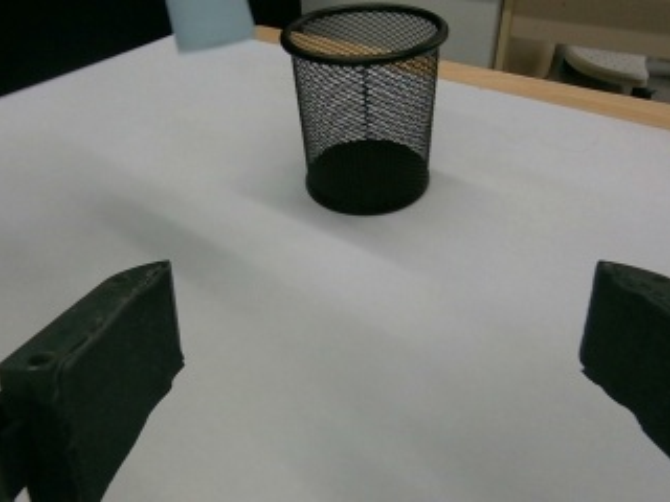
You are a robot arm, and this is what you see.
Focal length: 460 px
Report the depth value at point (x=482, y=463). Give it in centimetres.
16.8 cm.
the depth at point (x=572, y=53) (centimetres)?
173.3 cm.
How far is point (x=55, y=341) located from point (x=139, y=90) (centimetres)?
45.4 cm.
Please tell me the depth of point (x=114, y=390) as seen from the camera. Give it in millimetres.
70 mm.
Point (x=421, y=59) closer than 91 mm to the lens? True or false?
False.
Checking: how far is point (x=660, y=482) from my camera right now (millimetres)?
159 mm.
